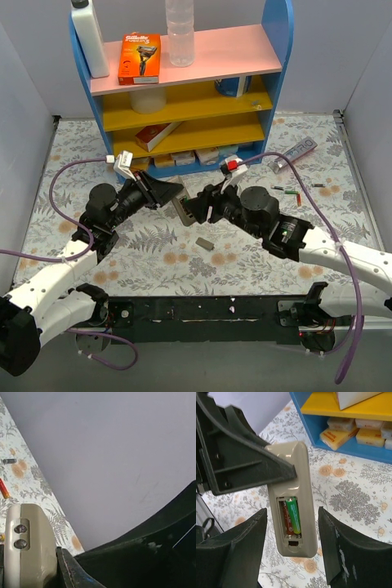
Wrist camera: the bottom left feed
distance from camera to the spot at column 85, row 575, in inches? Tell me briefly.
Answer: About 4.1 inches from the camera.
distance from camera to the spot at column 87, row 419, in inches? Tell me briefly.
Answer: About 30.6 inches from the camera.
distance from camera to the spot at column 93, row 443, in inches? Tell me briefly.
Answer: About 30.9 inches from the camera.
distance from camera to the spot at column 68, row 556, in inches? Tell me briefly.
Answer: About 5.0 inches from the camera.
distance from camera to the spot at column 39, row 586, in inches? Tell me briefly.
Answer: About 4.1 inches from the camera.
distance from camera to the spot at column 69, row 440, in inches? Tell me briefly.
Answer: About 31.5 inches from the camera.
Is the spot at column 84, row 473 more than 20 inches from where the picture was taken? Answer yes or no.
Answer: Yes.
